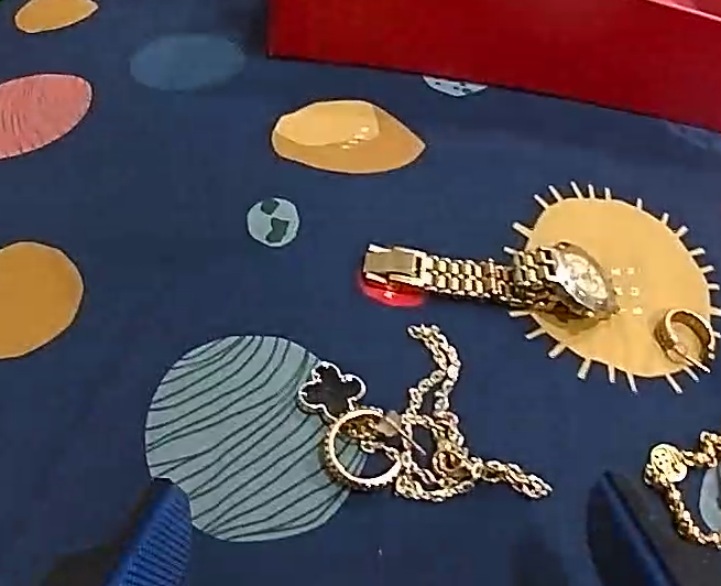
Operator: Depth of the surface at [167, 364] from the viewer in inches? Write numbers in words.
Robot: Six inches.
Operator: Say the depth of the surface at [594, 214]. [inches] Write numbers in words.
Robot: Eight inches.
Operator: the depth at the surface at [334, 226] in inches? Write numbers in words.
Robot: Seven inches.
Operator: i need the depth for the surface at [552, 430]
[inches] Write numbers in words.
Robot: Six inches.
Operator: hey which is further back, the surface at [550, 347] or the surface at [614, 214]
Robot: The surface at [614, 214].
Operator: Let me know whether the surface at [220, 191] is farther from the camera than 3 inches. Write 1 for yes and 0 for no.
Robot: 1
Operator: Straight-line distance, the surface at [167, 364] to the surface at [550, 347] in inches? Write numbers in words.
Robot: Four inches.
